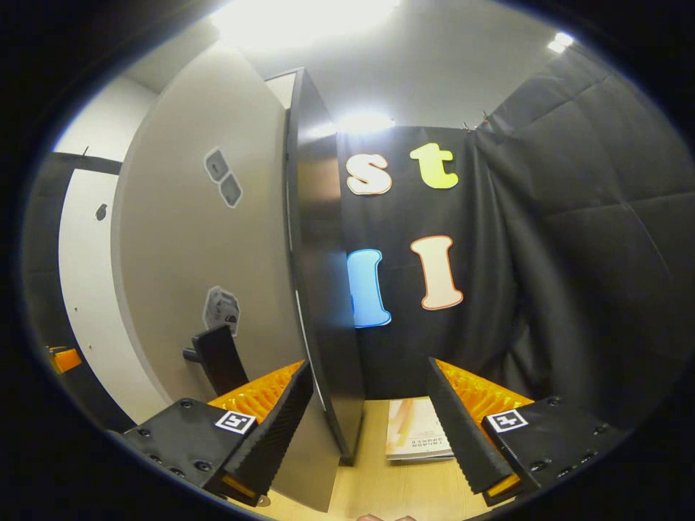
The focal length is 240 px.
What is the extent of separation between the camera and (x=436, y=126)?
1008mm

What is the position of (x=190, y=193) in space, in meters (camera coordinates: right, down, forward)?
(-0.119, -0.057, 0.137)

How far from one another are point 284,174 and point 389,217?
1.996ft

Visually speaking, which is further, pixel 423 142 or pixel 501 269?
pixel 423 142

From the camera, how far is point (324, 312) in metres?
0.365

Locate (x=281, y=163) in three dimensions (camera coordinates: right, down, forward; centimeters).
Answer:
(-9.6, -15.5, 28.9)

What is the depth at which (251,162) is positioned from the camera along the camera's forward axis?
0.718 ft

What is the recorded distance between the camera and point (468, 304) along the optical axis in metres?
0.796

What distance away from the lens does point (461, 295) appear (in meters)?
0.800

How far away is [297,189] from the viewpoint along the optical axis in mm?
298

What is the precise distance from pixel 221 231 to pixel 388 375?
833 millimetres

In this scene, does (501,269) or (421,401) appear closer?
(421,401)

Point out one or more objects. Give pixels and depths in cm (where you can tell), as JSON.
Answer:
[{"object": "table", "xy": [383, 492]}, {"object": "booklet", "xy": [414, 428], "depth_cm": 41.2}]

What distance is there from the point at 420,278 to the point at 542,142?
0.713 meters

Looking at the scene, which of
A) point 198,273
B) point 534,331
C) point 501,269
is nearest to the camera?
point 198,273

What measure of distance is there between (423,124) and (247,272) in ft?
4.317

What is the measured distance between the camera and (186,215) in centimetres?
13.4

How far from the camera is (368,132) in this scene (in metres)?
0.936
